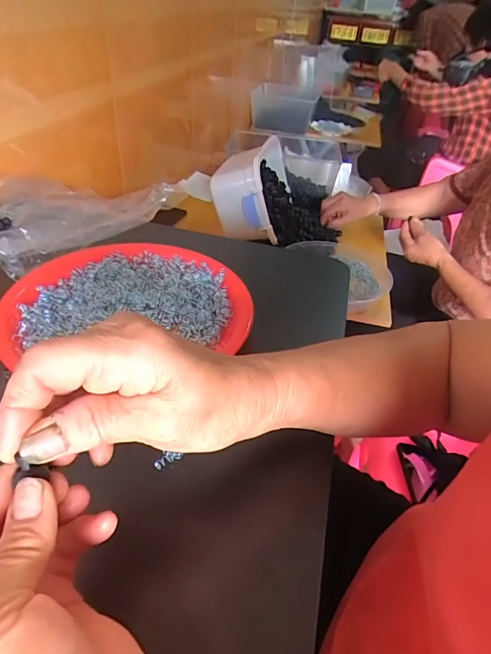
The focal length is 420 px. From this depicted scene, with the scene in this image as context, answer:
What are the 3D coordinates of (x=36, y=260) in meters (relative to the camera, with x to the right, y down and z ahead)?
(-0.237, -0.076, 0.477)

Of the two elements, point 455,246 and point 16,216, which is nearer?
point 16,216

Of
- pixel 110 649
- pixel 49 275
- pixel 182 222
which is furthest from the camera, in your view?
pixel 182 222

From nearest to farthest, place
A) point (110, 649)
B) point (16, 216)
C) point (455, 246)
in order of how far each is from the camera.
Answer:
point (110, 649) < point (16, 216) < point (455, 246)

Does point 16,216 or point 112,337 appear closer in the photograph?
point 112,337

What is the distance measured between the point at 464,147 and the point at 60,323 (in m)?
2.213

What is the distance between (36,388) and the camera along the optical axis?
7.19 inches

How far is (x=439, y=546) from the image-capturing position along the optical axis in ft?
0.814

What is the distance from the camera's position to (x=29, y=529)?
17.0cm

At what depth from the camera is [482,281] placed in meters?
0.830

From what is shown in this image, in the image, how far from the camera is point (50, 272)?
0.442m

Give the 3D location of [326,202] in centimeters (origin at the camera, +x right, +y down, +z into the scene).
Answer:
(19.3, -29.8, 100.6)

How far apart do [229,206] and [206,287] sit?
1.690ft

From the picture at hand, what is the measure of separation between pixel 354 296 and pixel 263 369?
65.2cm

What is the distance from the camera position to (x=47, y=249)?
1.598 feet

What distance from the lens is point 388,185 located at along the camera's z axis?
2251 millimetres

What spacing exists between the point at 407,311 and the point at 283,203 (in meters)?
0.453

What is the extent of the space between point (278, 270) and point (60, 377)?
386mm

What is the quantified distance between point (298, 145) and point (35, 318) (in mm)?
1134

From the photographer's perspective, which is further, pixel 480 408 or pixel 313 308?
pixel 313 308

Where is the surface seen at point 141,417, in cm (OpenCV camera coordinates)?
(-4.6, 4.0, 18.6)

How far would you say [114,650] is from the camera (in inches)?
6.28

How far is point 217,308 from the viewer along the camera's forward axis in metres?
0.432
